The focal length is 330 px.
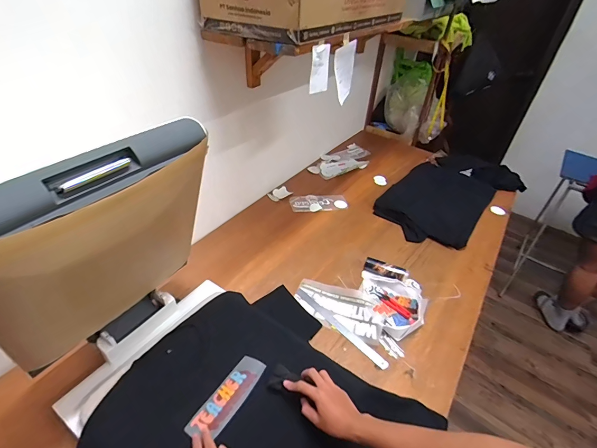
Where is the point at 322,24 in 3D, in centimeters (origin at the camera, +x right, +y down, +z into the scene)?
(5.3, -44.8, 74.0)

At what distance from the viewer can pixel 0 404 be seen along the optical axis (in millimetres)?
712

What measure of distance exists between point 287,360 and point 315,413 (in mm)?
140

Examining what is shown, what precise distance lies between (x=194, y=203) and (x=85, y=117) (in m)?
0.47

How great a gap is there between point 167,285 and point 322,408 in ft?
2.05

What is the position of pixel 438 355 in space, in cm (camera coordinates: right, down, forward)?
(38.9, 36.5, 90.8)

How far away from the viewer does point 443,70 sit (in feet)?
5.29

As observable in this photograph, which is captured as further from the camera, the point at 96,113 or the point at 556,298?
the point at 556,298

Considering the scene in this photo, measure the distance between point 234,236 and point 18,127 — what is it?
26.58 inches

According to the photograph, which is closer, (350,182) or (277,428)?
(277,428)

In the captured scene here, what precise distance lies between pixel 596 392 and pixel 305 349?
1870mm

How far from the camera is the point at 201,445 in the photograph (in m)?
0.57

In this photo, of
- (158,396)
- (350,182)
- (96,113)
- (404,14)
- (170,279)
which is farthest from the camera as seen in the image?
(350,182)

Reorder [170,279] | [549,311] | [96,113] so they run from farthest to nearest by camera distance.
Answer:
[549,311], [170,279], [96,113]

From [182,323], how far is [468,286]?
899mm

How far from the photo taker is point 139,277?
29.44 inches

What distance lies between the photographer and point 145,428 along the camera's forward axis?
59.9 centimetres

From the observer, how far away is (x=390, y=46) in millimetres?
1829

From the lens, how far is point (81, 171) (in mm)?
473

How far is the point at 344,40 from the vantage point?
853mm

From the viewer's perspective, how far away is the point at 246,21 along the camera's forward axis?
0.74 meters

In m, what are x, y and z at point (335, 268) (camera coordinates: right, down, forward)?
(0.126, 0.153, 1.112)

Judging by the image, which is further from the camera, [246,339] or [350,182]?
[350,182]
